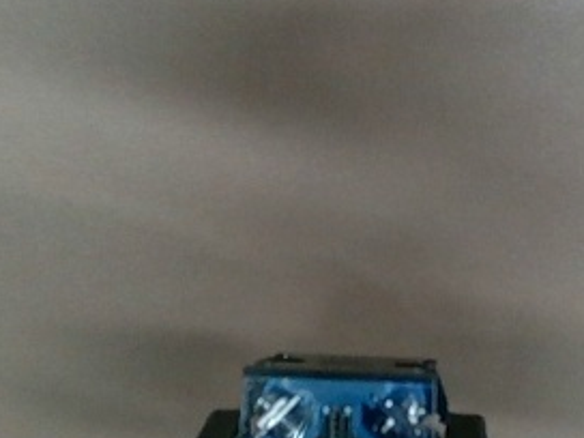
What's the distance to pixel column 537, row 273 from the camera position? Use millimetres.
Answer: 193 millimetres
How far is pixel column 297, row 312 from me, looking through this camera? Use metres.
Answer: 0.204 metres
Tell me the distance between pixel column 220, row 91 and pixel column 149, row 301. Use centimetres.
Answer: 5.5 centimetres
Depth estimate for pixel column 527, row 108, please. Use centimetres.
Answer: 18.1 centimetres
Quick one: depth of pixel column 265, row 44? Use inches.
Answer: 7.2 inches
